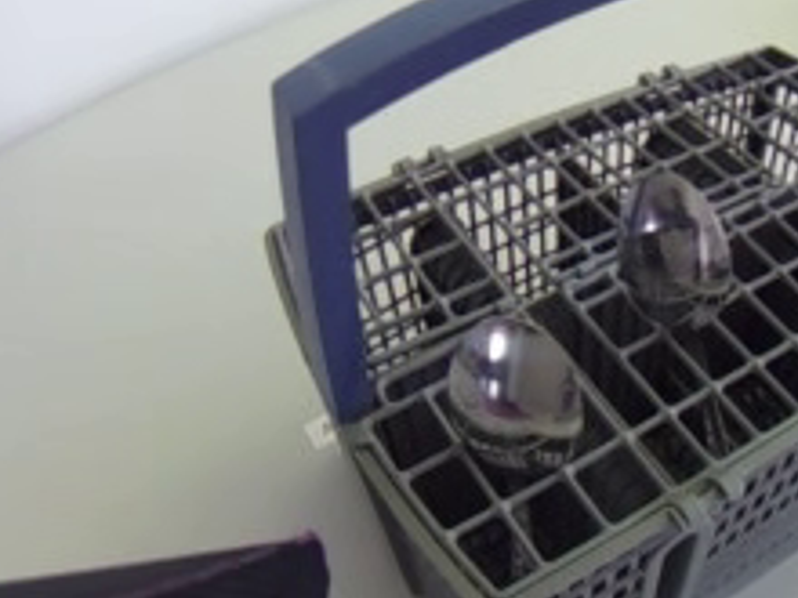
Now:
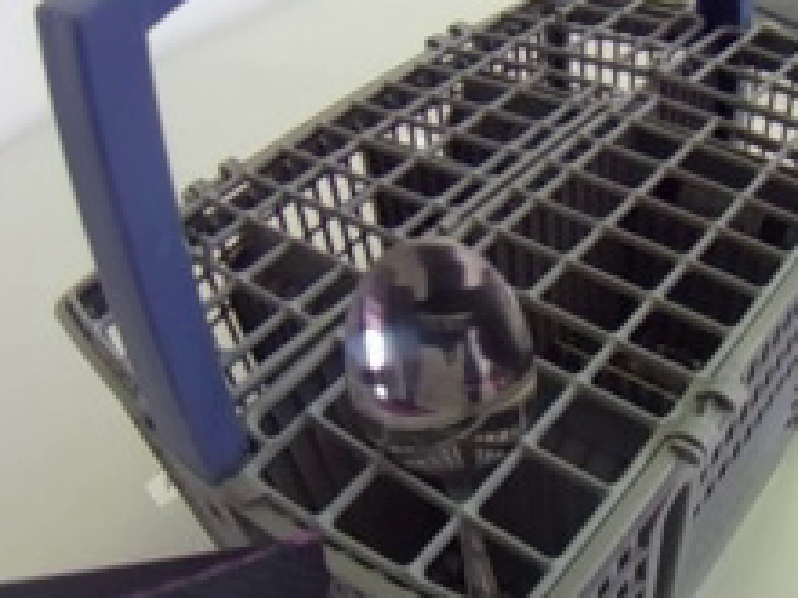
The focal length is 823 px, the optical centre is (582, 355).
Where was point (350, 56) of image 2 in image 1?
hidden
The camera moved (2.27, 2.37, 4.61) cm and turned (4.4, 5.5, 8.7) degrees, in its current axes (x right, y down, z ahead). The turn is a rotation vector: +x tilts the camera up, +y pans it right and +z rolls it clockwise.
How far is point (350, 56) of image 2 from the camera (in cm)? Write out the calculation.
In image 1: hidden, so can't triangulate
Estimated depth ≈ 51.9 cm
